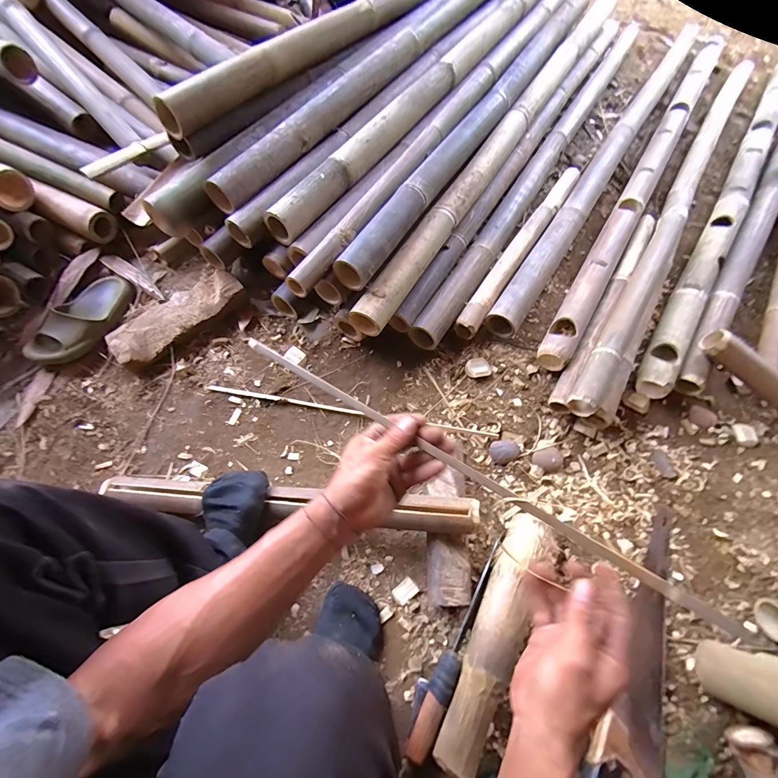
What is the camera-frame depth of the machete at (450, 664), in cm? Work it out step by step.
Opposite edges: (498, 538), (405, 777)
Physical size parallel to the image plane ≈ 41.2 cm
Apparent size = √((498 - 405)² + (777 - 538)²) = 256 px
Focal length ≈ 360 px
Distance from the camera = focal length × physical size / apparent size = 360 × 41.2 / 256 = 57.9 cm
